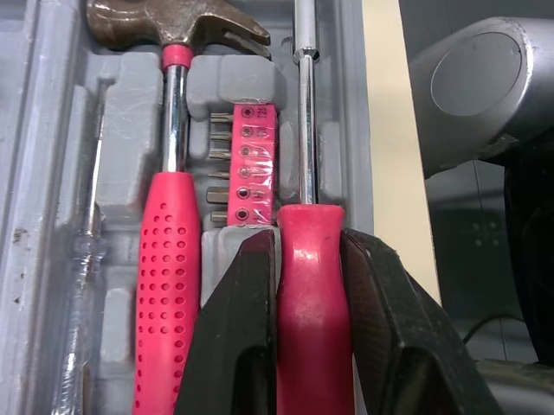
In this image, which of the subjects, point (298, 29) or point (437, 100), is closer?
point (298, 29)

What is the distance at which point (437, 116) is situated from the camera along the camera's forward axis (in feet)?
0.793

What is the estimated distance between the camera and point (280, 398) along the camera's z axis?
0.250 feet

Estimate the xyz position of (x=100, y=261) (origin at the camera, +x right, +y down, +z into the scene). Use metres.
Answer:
(-0.064, 0.019, 0.121)

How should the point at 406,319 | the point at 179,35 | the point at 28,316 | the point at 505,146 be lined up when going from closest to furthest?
the point at 406,319
the point at 28,316
the point at 179,35
the point at 505,146

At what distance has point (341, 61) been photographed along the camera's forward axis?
0.133 m

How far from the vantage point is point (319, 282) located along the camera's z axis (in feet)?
0.274

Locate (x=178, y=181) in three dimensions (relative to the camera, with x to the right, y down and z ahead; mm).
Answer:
(-36, -9, 121)

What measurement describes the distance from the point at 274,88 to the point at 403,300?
0.309 feet

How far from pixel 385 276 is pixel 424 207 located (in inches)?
3.09

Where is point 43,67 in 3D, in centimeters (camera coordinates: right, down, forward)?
(-9.0, -5.3, 12.9)

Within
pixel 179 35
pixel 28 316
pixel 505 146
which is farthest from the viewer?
pixel 505 146

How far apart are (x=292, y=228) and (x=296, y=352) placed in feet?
0.100

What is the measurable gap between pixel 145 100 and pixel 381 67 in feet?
0.324

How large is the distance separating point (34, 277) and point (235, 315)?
0.087 m

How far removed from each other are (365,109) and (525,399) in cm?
19.7

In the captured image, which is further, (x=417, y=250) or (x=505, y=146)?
(x=505, y=146)

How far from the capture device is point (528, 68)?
199 mm

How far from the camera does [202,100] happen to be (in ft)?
0.420

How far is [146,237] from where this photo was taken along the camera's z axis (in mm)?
117

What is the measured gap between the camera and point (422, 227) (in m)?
0.136

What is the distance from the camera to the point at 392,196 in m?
0.136

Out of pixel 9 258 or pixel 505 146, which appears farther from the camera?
pixel 505 146
